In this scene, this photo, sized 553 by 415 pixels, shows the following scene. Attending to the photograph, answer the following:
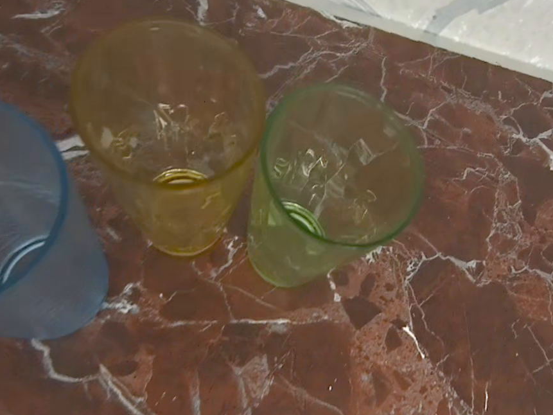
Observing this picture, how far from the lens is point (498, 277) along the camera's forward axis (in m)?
0.36

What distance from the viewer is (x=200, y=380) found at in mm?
296

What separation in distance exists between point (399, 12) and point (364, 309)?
305 mm

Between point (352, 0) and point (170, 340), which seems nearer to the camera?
point (170, 340)

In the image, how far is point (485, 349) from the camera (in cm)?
33.4

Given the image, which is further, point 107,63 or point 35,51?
point 35,51

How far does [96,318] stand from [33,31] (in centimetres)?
21.7

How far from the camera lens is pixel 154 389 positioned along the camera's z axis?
0.952ft

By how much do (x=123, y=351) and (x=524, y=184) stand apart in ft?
1.23

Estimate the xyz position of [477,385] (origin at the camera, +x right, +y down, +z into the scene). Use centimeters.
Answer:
(16.1, 13.3, 32.2)

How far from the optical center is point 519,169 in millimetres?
404

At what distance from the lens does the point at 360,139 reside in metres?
0.24

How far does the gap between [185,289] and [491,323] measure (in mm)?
249

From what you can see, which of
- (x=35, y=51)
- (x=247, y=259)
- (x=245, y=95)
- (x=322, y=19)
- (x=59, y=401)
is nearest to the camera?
(x=245, y=95)

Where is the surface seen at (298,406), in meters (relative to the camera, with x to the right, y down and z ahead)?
(0.017, 0.131, 0.298)

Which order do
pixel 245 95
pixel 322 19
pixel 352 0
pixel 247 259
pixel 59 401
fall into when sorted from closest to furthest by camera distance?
pixel 245 95 → pixel 59 401 → pixel 247 259 → pixel 322 19 → pixel 352 0

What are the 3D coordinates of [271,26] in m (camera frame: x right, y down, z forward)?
(-0.002, -0.156, 0.412)

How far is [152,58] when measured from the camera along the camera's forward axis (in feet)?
0.76

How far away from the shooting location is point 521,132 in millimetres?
421

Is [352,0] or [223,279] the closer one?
[223,279]

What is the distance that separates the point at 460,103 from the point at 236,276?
275 millimetres

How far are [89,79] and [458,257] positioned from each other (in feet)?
0.98

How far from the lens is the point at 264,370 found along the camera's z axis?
304mm
